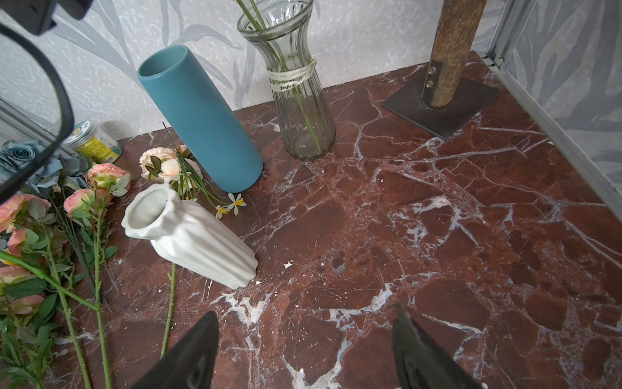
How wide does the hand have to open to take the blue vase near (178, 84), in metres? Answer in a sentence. The width across the blue vase near (178, 84) works out to 0.081 m.
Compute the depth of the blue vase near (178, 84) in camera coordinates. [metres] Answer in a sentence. The distance between the lens and the blue vase near (178, 84) is 0.264 m.
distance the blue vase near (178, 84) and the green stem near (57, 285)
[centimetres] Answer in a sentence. distance from the blue vase near (178, 84) to the green stem near (57, 285) is roughly 41.3 cm
